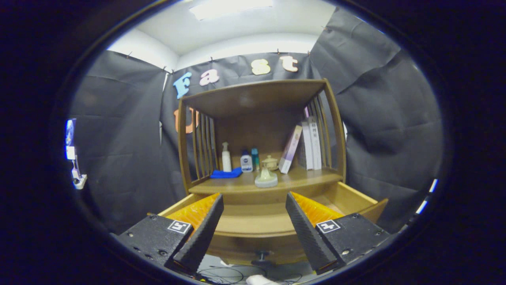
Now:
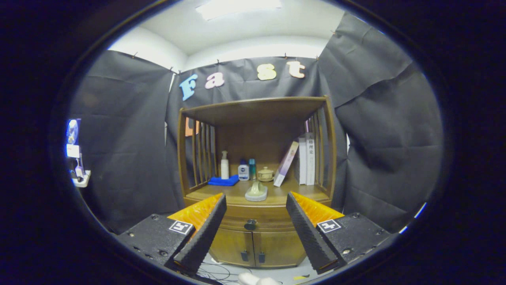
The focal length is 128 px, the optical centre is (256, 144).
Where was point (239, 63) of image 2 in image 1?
[233, 60]
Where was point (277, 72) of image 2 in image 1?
[271, 66]
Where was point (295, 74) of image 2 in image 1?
[289, 68]
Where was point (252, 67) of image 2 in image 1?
[246, 63]
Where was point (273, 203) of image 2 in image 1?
[286, 187]
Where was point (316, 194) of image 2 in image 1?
[325, 176]
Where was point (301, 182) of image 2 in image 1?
[308, 167]
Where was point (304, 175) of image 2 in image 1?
[311, 160]
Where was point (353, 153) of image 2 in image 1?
[352, 140]
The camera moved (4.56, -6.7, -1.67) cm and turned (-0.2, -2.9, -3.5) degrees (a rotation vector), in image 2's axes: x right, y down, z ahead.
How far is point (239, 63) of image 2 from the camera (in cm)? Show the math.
Match in image 1: (233, 60)
Lens distortion: too large to triangulate
Estimated depth ≈ 110.8 cm
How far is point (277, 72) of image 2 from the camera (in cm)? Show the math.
Match in image 1: (271, 66)
Lens distortion: too large to triangulate
Estimated depth ≈ 103.2 cm
